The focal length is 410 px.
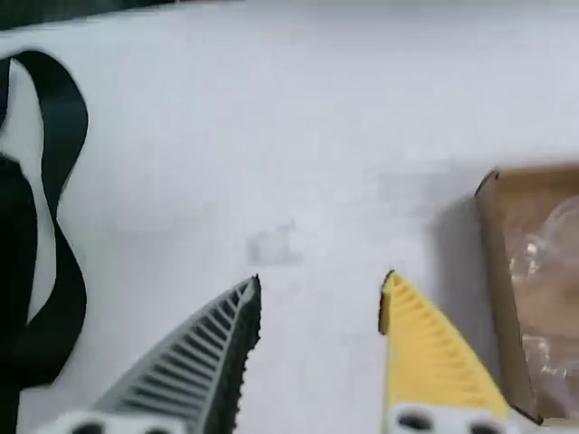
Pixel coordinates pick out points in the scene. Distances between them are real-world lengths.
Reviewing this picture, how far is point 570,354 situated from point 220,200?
278mm

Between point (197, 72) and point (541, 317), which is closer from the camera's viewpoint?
point (541, 317)

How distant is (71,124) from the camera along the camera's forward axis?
0.406 meters

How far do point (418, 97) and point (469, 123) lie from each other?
47mm

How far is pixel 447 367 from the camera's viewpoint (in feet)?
0.297

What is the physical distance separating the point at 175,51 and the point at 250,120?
0.385 feet

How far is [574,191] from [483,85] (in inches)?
4.24

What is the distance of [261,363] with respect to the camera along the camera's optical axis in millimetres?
304

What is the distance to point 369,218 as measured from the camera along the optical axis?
32.4 cm

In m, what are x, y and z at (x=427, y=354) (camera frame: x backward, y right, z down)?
(-0.095, 0.032, 0.031)

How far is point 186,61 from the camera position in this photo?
0.404 m

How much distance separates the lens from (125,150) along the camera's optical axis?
15.10 inches

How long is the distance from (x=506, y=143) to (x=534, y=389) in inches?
6.95

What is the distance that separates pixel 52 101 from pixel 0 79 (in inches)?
3.34

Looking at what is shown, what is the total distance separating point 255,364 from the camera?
30.5 cm

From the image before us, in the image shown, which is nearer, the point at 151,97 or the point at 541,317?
the point at 541,317

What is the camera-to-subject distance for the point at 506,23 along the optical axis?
13.67 inches

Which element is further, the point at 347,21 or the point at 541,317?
the point at 347,21

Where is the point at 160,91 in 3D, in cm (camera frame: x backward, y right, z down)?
(-39.8, -12.4, -12.5)

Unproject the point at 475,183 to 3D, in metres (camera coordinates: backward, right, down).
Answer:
(-0.313, 0.143, -0.028)

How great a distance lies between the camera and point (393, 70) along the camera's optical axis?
0.355 m
